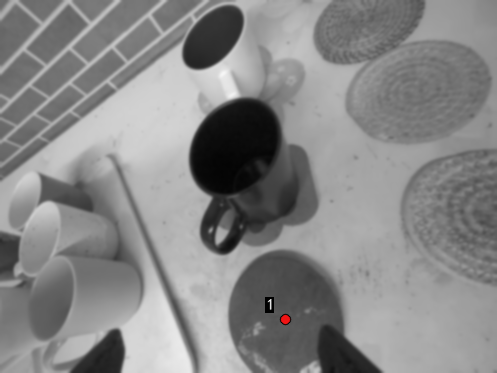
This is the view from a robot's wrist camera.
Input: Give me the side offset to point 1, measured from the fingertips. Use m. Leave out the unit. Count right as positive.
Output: +0.066
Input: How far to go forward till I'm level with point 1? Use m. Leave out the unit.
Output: 0.089
